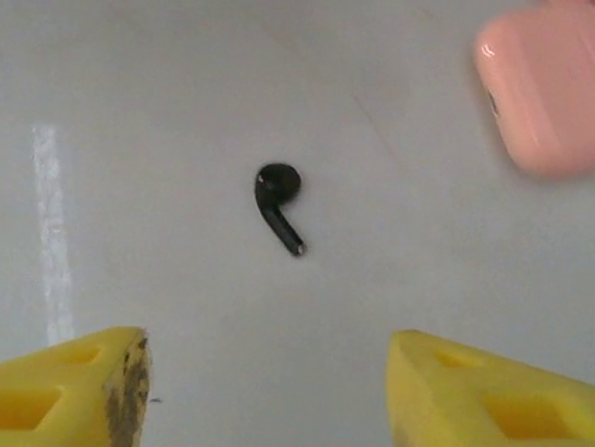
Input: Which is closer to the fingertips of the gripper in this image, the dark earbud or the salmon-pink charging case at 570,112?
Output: dark earbud
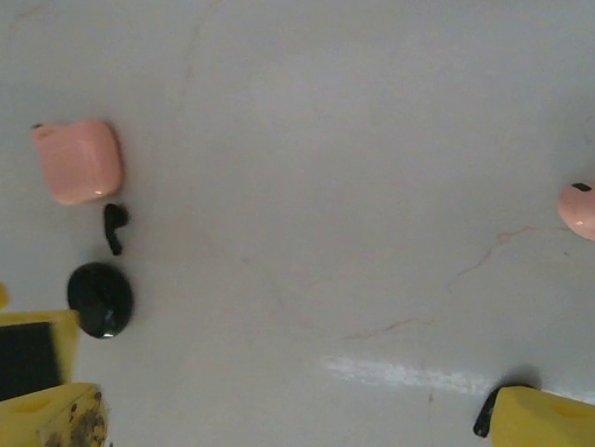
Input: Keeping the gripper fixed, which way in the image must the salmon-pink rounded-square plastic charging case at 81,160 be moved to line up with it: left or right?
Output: right
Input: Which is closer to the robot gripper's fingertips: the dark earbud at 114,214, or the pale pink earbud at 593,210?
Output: pale pink earbud
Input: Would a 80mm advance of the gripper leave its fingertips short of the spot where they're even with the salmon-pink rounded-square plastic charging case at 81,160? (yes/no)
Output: Yes.
